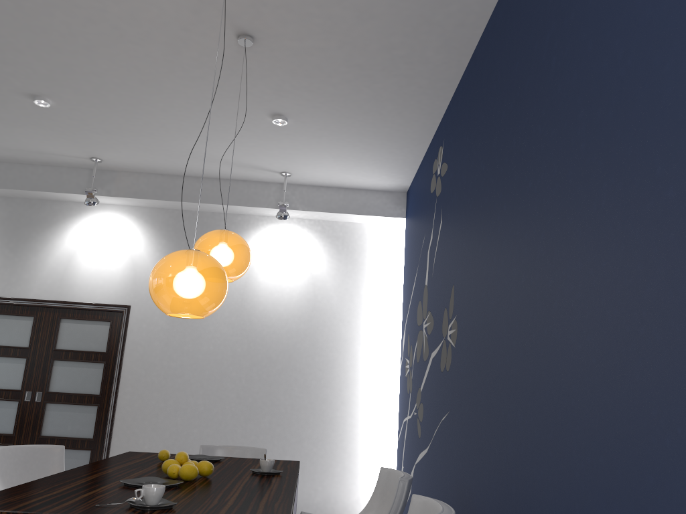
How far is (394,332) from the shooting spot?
663 centimetres

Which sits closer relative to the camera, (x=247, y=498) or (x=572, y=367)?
(x=572, y=367)

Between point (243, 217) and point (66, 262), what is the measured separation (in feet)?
6.60

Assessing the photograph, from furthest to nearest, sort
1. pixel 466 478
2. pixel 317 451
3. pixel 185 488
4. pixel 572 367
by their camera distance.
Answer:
1. pixel 317 451
2. pixel 466 478
3. pixel 185 488
4. pixel 572 367

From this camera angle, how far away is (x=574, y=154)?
87.7 inches

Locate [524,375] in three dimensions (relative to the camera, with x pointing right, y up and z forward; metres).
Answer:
(0.79, -0.52, 2.59)

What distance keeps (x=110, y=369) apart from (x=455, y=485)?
166 inches

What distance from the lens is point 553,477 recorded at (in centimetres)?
222

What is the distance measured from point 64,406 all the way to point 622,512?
598 cm

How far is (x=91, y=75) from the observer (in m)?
4.56

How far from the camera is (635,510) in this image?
1653 millimetres

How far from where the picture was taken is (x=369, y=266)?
679cm

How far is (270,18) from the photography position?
3.73m

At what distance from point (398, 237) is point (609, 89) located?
16.1 feet

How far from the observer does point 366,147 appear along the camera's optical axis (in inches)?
219

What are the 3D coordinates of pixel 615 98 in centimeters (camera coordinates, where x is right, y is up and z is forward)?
(89, 52, 194)

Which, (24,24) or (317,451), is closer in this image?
(24,24)

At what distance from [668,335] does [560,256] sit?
767mm

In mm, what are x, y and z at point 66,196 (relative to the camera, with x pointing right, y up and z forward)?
(-3063, 672, 6585)

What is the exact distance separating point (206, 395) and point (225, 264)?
10.9ft

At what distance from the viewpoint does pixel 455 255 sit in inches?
160

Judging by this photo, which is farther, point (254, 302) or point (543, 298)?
point (254, 302)

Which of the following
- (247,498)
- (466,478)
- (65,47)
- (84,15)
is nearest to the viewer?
(247,498)
